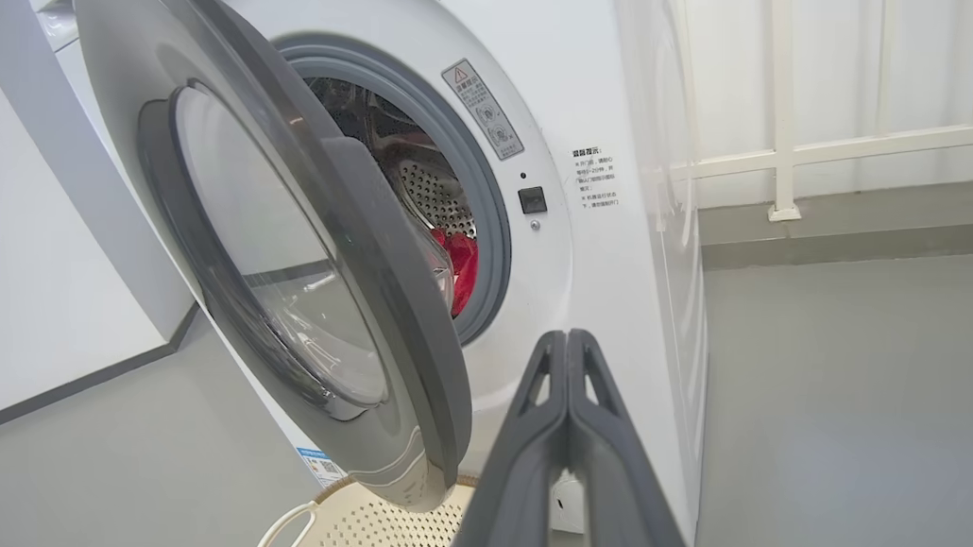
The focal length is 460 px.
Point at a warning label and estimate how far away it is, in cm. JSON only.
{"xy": [466, 83], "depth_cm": 34.6}
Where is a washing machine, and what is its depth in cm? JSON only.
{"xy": [508, 133], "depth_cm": 35.4}
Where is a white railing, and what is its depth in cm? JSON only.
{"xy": [865, 145], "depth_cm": 92.3}
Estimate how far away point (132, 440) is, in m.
1.057
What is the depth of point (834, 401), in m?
0.658
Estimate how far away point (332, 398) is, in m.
0.444
